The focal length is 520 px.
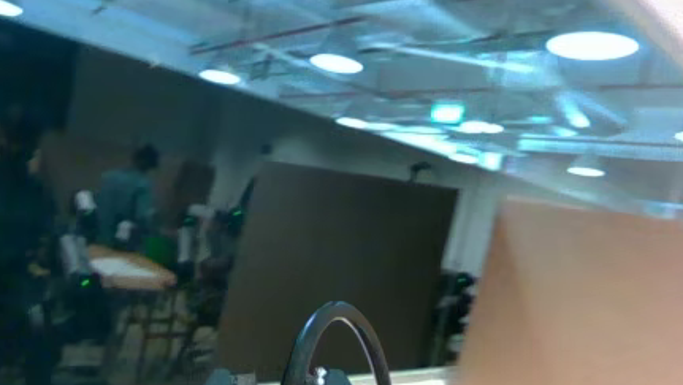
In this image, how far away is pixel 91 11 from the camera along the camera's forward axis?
71.6cm

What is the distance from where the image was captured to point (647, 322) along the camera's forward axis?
85.1cm

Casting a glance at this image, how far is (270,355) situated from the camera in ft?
2.727

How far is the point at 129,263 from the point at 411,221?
54.4 centimetres

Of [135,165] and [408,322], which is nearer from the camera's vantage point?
[135,165]

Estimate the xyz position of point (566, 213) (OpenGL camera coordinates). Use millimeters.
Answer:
(398, -39, -970)

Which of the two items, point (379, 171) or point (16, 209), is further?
point (379, 171)

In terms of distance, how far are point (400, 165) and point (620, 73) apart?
1.140 metres

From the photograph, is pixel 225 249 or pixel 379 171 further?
pixel 379 171

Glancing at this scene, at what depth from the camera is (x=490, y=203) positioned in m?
1.170

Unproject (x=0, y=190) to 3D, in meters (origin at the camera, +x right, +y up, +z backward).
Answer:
(-0.402, 0.003, -0.564)

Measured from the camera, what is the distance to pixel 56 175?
60.4cm

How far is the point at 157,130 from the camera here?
68.5 centimetres

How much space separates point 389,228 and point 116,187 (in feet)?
1.668

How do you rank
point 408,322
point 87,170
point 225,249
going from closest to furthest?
point 87,170 → point 225,249 → point 408,322

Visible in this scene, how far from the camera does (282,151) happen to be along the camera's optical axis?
0.818 metres

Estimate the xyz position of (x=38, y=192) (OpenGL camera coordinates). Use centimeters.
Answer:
(-37.1, 0.1, -59.2)

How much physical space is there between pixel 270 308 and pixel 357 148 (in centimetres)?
31.3

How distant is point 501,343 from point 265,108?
0.630 m

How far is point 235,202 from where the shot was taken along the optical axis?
0.772 metres

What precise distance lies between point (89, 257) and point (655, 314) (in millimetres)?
849

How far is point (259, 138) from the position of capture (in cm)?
79.0

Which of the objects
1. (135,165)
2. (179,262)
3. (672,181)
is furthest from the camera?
(672,181)
